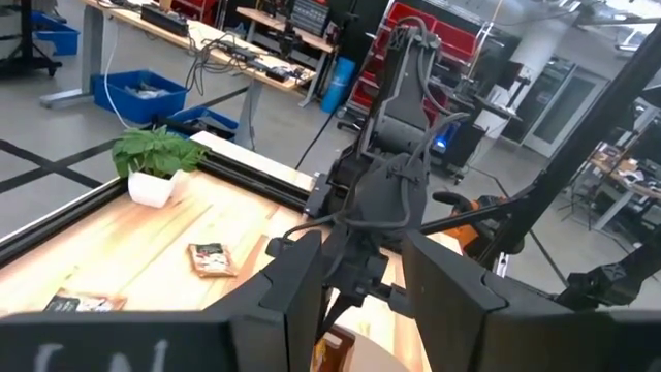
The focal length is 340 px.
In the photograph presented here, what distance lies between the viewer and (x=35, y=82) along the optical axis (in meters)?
2.403

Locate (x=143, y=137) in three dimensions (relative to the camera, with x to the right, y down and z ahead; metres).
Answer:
(-0.297, -0.080, 0.519)

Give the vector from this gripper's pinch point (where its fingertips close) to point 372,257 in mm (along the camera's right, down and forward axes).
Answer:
(26, 44, 199)

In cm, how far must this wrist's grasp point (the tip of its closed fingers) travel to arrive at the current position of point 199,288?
44.3

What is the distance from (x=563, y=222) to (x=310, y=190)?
457.6cm

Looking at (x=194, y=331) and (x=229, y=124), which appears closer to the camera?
(x=194, y=331)

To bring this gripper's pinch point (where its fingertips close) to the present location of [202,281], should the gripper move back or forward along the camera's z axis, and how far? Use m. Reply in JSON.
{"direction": "forward", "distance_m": 0.386}

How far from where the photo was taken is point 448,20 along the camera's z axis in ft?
13.480

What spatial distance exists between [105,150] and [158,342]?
2471 mm

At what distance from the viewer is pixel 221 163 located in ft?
2.547

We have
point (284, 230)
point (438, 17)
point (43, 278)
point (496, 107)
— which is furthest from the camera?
point (438, 17)

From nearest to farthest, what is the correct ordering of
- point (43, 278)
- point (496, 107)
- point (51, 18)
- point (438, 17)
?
point (43, 278), point (51, 18), point (496, 107), point (438, 17)

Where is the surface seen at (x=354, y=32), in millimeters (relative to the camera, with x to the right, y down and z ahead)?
(272, -1966, 4188)

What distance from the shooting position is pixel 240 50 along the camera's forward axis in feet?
6.773

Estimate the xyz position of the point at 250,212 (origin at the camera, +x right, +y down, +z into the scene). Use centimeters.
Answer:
(-16.8, 4.7, 68.0)

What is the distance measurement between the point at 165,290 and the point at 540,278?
3127mm

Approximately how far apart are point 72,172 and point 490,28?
4533mm

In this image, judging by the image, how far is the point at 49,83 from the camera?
2470mm

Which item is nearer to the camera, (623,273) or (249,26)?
(623,273)

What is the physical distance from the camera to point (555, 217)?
433.5 cm

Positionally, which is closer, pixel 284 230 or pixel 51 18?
pixel 284 230

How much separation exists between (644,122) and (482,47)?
2.353m

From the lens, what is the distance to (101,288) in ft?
1.400

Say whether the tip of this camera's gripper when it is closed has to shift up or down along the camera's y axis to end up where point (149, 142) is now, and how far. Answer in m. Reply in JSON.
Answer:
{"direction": "up", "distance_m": 0.092}

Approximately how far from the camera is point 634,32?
428.2 centimetres

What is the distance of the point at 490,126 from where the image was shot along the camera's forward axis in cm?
383.3

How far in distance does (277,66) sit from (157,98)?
1.006 meters
